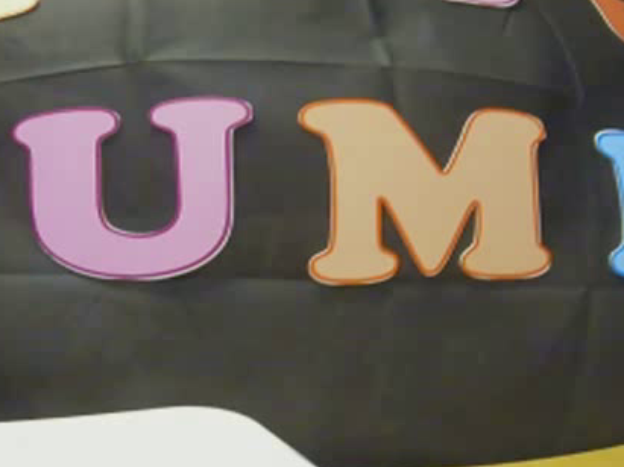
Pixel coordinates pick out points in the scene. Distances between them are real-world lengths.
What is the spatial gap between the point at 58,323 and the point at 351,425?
435mm

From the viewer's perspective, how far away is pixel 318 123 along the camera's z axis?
585 millimetres

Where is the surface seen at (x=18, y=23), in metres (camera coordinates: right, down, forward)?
(-0.398, -0.385, 0.561)

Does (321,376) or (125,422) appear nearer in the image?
(125,422)

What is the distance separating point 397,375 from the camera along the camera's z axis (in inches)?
24.19

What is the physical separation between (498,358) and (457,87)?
40.6 centimetres

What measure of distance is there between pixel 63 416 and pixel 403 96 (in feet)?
2.216

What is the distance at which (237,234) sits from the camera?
59.0cm

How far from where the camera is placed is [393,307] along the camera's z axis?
607 millimetres

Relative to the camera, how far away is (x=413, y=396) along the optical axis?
24.30 inches

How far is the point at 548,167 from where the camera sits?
60.4 cm

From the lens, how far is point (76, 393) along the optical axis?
55.8 centimetres

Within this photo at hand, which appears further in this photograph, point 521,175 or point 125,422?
point 521,175

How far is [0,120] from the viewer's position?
0.553 metres

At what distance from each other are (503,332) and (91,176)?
0.598 m

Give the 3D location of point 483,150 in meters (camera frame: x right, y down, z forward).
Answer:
(0.231, -0.125, 0.595)

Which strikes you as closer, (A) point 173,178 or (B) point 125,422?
(B) point 125,422

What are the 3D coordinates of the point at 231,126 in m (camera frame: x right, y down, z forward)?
(-0.093, -0.152, 0.579)

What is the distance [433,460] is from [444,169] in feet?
1.506

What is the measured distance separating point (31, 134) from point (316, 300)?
1.505 feet

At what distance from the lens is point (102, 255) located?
0.567 metres
